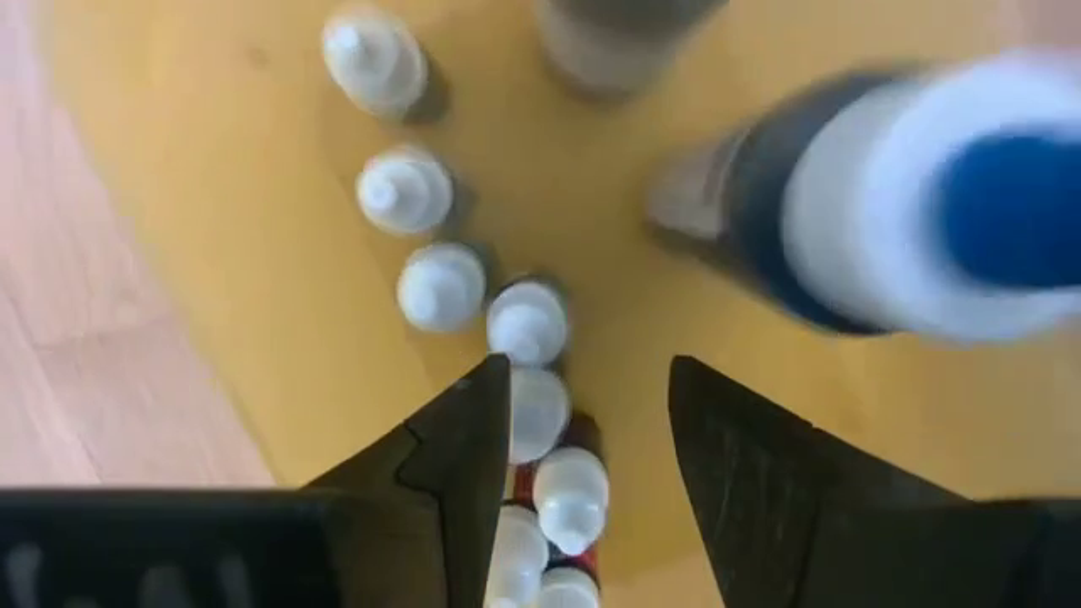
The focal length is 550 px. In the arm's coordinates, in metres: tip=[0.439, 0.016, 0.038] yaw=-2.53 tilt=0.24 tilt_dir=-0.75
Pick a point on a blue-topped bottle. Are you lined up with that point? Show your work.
Blue-topped bottle: at (997, 186)
Going straight down, the gripper lands at: (588, 346)
Error right in the picture ≈ 0.032 m
Error up in the picture ≈ 0.036 m
Picture right, in the arm's axes = (cos(yaw), sin(yaw)) = (cos(-2.53), sin(-2.53)) = (-0.819, -0.574)
Picture up, in the arm's axes = (-sin(yaw), cos(yaw)) = (0.574, -0.819)
Move = error right · picture right + error up · picture up = 0.032 · (-0.819, -0.574) + 0.036 · (0.574, -0.819) = (-0.006, -0.048) m
Target = tip + move = (0.439, 0.016) + (-0.006, -0.048) = (0.433, -0.032) m
Length of the move = √((-0.006)² + (-0.048)²) = 0.048 m
Lined up (within 0.02 m)? 0.048 ≥ 0.02, so no
